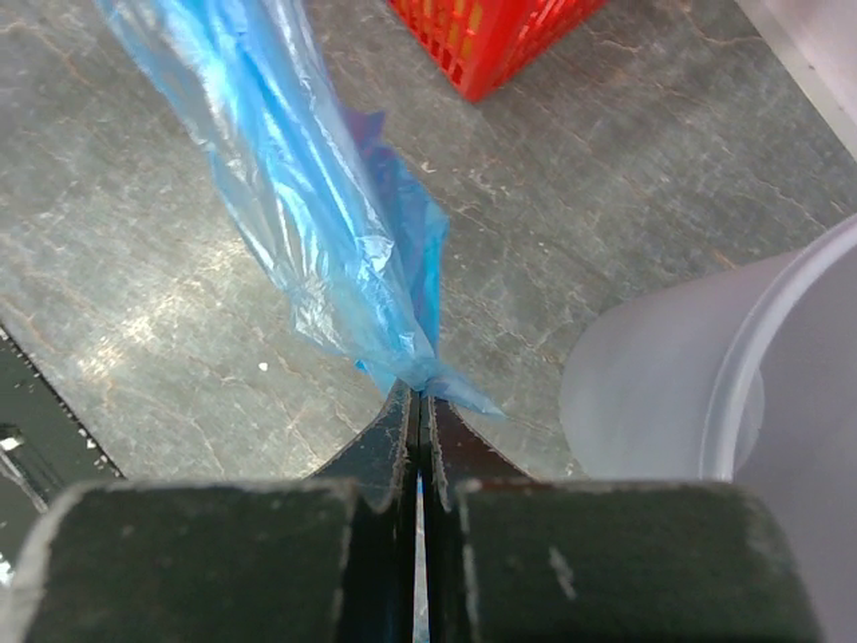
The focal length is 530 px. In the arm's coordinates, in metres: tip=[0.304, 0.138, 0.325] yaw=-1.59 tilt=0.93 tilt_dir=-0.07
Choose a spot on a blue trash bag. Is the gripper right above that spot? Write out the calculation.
Blue trash bag: at (331, 213)
Where the gripper would land: (395, 360)
Gap right in the image ≈ -0.024 m
Gap up in the image ≈ 0.046 m
Image right, in the arm's axes = (cos(yaw), sin(yaw)) = (cos(-1.59), sin(-1.59)) = (-0.019, -1.000)
Image up, in the arm's axes = (-sin(yaw), cos(yaw)) = (1.000, -0.019)
Move = gap right * image right + gap up * image up = -0.024 * (-0.019, -1.000) + 0.046 * (1.000, -0.019) = (0.046, 0.023) m
Target = tip + move = (0.304, 0.138) + (0.046, 0.023) = (0.350, 0.161) m
Length of the move = sqrt(0.046^2 + 0.023^2) = 0.051 m
Lined up (within 0.02 m)? 0.051 >= 0.02, so no
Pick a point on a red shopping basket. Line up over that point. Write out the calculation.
Red shopping basket: at (480, 40)
Where the gripper would land: (395, 360)
Gap right in the image ≈ 0.054 m
Gap up in the image ≈ 0.214 m
Image right, in the arm's axes = (cos(yaw), sin(yaw)) = (cos(-1.59), sin(-1.59)) = (-0.019, -1.000)
Image up, in the arm's axes = (-sin(yaw), cos(yaw)) = (1.000, -0.019)
Move = gap right * image right + gap up * image up = 0.054 * (-0.019, -1.000) + 0.214 * (1.000, -0.019) = (0.213, -0.058) m
Target = tip + move = (0.304, 0.138) + (0.213, -0.058) = (0.517, 0.080) m
Length of the move = sqrt(0.213^2 + (-0.058)^2) = 0.221 m
Lined up before the move (within 0.02 m)? 0.221 >= 0.02, so no
